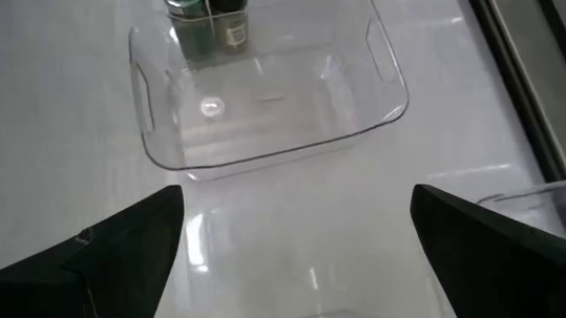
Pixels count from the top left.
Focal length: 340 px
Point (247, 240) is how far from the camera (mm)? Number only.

388

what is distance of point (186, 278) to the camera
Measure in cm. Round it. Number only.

37

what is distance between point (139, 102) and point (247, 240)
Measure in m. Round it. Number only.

0.19

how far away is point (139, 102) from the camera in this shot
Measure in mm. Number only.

323

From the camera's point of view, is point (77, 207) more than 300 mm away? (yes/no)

yes

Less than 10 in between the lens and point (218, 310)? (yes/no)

no

